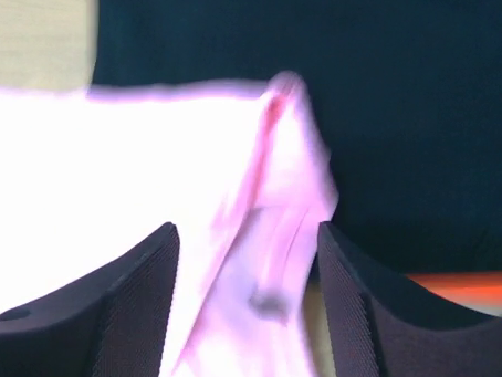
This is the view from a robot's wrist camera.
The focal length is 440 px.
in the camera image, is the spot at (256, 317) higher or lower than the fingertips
lower
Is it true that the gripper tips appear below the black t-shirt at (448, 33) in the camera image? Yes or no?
yes
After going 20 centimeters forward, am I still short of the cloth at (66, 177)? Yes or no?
no
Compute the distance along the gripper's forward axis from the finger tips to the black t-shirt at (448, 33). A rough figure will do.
around 4 inches
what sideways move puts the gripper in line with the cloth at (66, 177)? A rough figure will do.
5 inches left
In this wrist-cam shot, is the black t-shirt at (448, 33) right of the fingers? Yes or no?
yes
